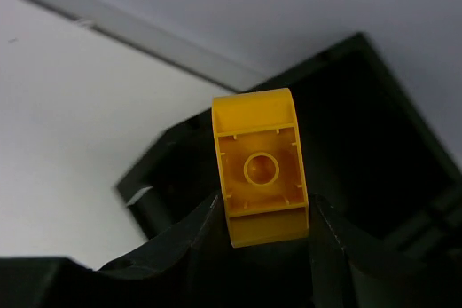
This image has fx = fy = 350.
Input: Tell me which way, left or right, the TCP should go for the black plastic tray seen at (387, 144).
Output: Right.
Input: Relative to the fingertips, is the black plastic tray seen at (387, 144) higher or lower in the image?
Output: Higher.
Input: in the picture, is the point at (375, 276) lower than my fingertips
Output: Yes.
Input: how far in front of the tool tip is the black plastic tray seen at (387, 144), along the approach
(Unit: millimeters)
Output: 77 millimeters.
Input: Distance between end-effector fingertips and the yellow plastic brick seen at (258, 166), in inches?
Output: 0.8 inches.
